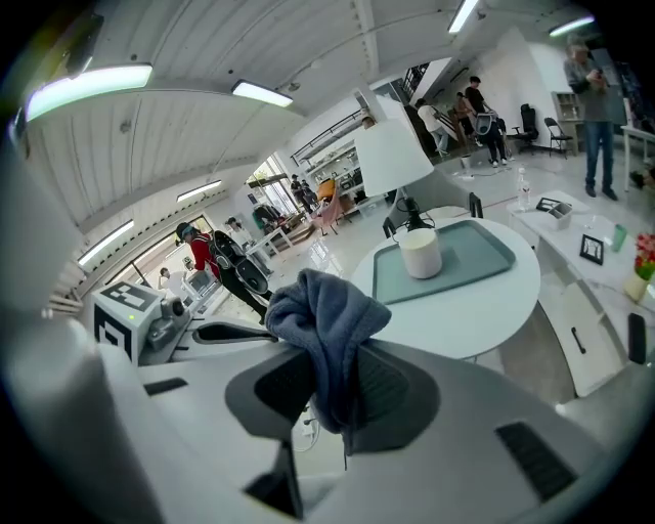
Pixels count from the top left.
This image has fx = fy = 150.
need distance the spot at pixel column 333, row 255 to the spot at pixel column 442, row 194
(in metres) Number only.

1.76

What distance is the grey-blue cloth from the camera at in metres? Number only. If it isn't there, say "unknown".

0.07

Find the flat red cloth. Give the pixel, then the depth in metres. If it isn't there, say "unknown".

unknown

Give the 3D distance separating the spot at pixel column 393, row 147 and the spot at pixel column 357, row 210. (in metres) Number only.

3.15

